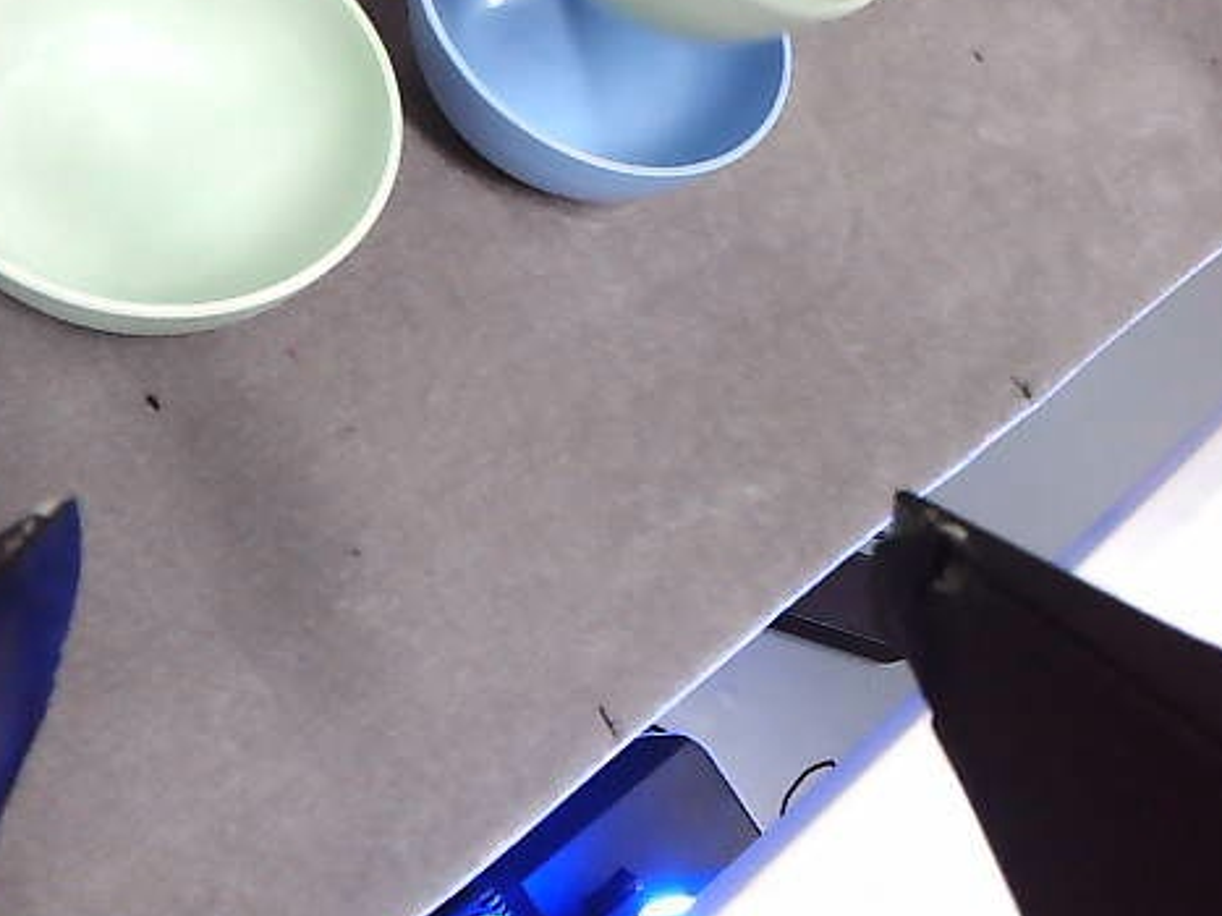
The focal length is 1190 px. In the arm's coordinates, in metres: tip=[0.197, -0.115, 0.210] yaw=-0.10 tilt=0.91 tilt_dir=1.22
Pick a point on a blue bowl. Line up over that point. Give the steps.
Blue bowl: pixel (597, 105)
Where the gripper would land: (248, 781)
Offset right in the picture ≈ 0.104 m
Offset up in the picture ≈ 0.233 m
Picture right, in the arm's axes = (cos(yaw), sin(yaw)) = (cos(-0.10), sin(-0.10)) = (0.995, -0.100)
Picture up, in the arm's axes = (-sin(yaw), cos(yaw)) = (0.100, 0.995)
Move = offset right * picture right + offset up * picture up = 0.104 * (0.995, -0.100) + 0.233 * (0.100, 0.995) = (0.127, 0.221) m
Target = tip + move = (0.197, -0.115) + (0.127, 0.221) = (0.324, 0.106) m
Length of the move = sqrt(0.127^2 + 0.221^2) = 0.255 m
Lined up already (within 0.02 m)? 0.255 >= 0.02, so no
